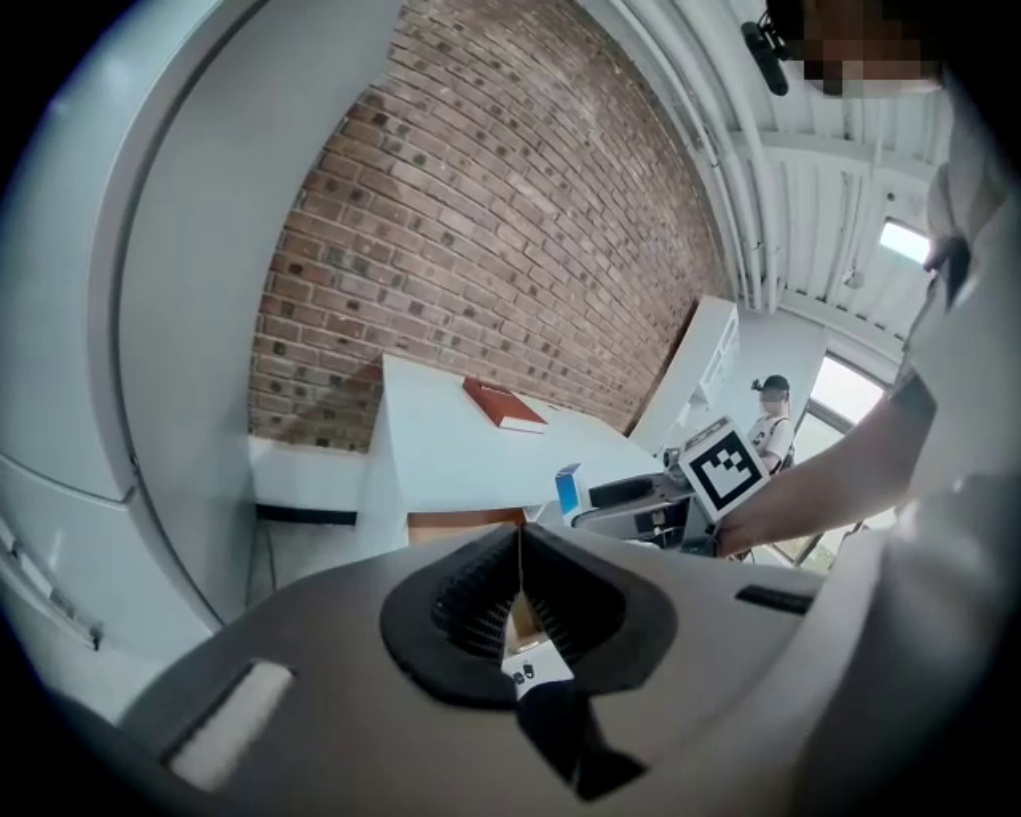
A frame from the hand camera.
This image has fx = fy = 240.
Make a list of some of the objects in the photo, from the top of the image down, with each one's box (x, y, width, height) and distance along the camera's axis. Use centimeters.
- white shelf cabinet: [630, 297, 109, 159]; 142.7 cm
- red book: [463, 378, 84, 56]; 64.6 cm
- blue box: [555, 463, 35, 59]; 22.8 cm

